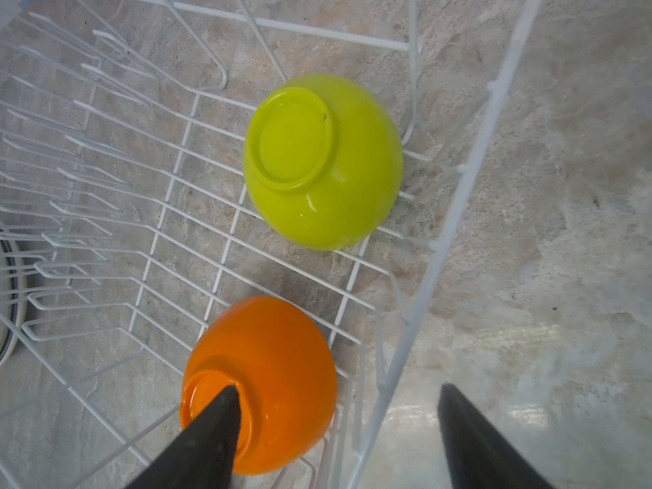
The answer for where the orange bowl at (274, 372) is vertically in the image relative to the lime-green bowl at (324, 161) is down.
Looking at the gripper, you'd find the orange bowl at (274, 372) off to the left in this shot.
